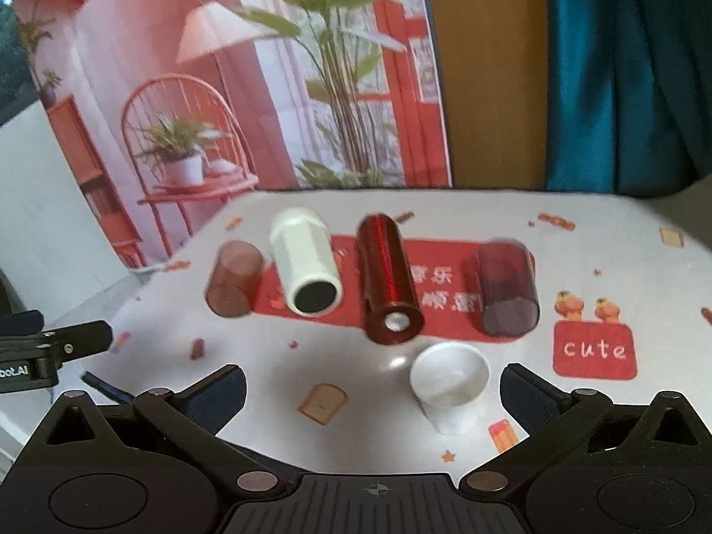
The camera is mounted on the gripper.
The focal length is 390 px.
Loading items starting from the right side of the image, is the brown tumbler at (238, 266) loaded before or after the white cup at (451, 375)? -> After.
Moving a pointer leftward across the image, is the white cup reached after the brown tumbler? -> No.
In a depth image where larger numbers mean farther from the camera, which would have the larger value, the white cup or the brown tumbler? -> The brown tumbler.
Is `depth(the brown tumbler) - depth(the white cup)` negative or positive? -> Positive.
